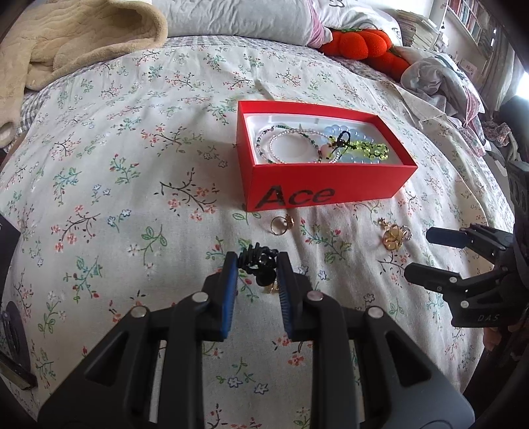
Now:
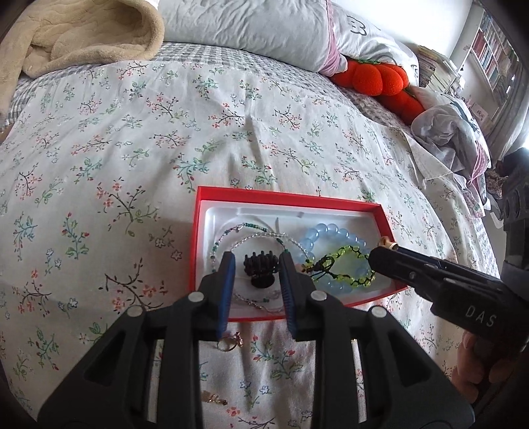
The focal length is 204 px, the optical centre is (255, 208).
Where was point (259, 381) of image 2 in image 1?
[315, 264]
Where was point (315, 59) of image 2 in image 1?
[302, 33]
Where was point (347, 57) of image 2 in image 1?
[331, 28]
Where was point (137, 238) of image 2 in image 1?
[187, 154]
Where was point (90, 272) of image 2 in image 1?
[143, 187]
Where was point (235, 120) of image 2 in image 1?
[246, 83]
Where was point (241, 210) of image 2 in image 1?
[271, 118]
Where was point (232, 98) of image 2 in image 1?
[239, 67]
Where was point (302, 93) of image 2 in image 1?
[297, 59]
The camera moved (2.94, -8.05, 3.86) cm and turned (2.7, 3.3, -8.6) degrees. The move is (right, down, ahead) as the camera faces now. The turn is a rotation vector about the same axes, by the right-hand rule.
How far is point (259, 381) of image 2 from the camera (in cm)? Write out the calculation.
In image 1: (315, 264)
Lens distortion: too large to triangulate
Estimated depth ≈ 12.0 cm
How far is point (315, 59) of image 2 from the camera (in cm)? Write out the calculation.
In image 1: (302, 33)
Lens distortion: too large to triangulate
Estimated depth ≈ 49.2 cm
